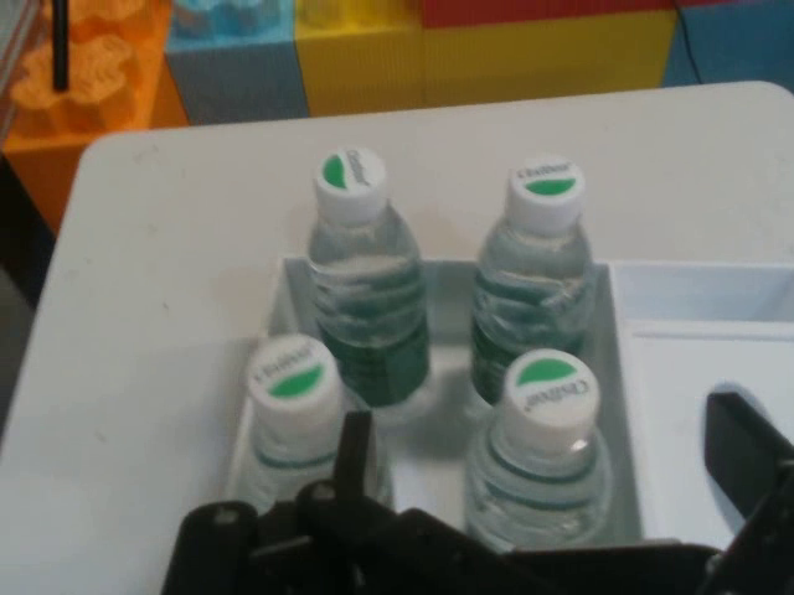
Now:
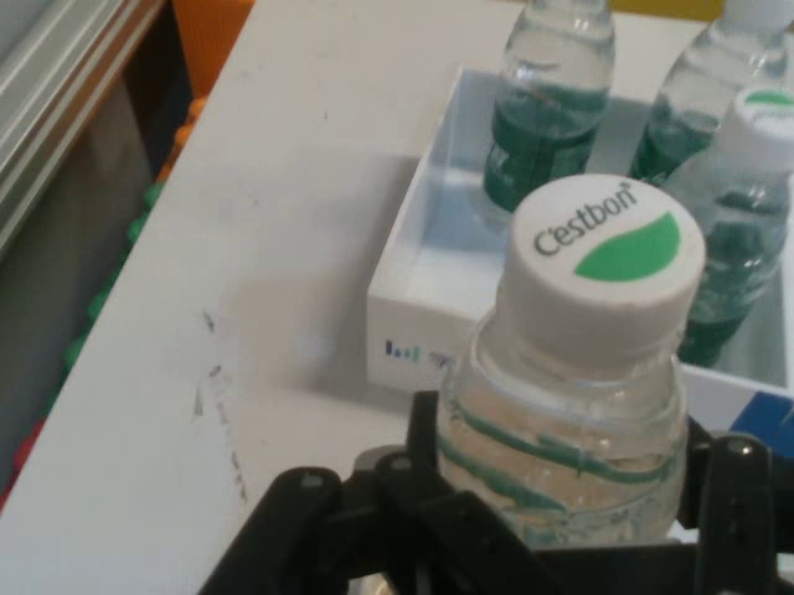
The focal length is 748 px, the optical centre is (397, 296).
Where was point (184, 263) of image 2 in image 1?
[30, 534]
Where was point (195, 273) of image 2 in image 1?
[43, 544]
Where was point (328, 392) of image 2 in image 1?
out of view
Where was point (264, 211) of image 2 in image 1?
[111, 444]
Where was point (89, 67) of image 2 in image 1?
out of view
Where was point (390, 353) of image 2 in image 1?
out of view
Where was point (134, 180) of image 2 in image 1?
[17, 333]
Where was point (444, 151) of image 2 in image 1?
hidden
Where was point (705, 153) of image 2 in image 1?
[503, 413]
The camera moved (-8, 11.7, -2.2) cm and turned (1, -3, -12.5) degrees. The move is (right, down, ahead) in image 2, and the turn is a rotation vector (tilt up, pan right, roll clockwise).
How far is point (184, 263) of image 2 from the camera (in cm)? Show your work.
Same point in image 1: (30, 534)
Lens distortion: small
Corrected for the turn = (30, 534) rotated by (-1, 3, 12.5) degrees = (33, 463)
Parallax in y = 463 − 263 = 200 px
Pixels from centre = 463 − 296 = 167 px
Depth = (focal length × move down − pixels from centre × move ahead) / parallax = (748 × 11.7 − 167 × (-2.2)) / 200 = (8751.6 − (-367.4)) / 200 = 9119 / 200 = 45.6 cm
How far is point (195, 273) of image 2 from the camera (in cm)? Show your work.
Same point in image 1: (43, 544)
Lens distortion: small
Corrected for the turn = (43, 544) rotated by (-1, 3, 12.5) degrees = (43, 475)
Parallax in y = 475 − 273 = 202 px
Pixels from centre = 475 − 296 = 179 px
Depth = (focal length × move down − pixels from centre × move ahead) / parallax = (748 × 11.7 − 179 × (-2.2)) / 202 = (8751.6 − (-393.8)) / 202 = 9145.4 / 202 = 45.3 cm
